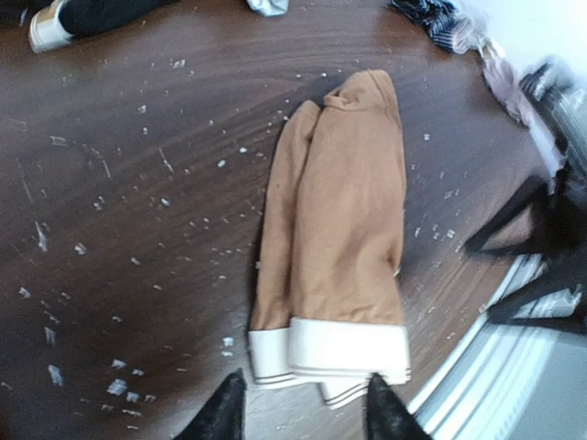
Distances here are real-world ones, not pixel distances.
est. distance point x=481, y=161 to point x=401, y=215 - 21.5 cm
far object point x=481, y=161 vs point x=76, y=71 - point x=481, y=161
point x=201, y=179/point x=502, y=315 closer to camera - point x=502, y=315
